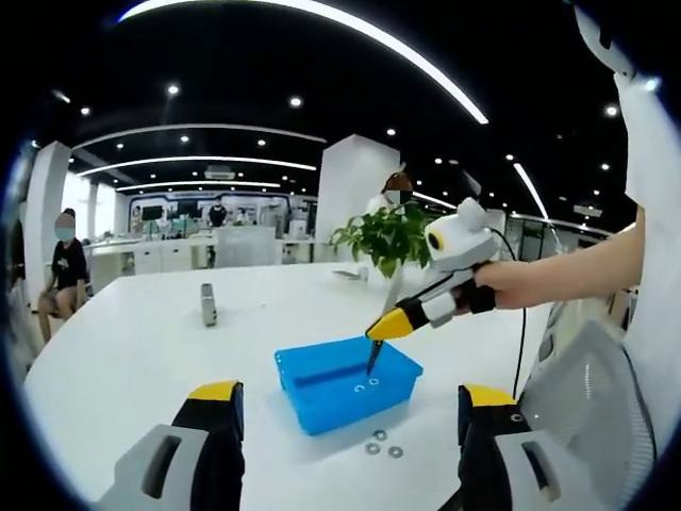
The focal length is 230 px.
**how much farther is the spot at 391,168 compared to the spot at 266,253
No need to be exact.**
5 feet

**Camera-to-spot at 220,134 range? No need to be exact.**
9 feet

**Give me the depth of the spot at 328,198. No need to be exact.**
11 feet

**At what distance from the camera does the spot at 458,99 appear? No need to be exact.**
5 feet

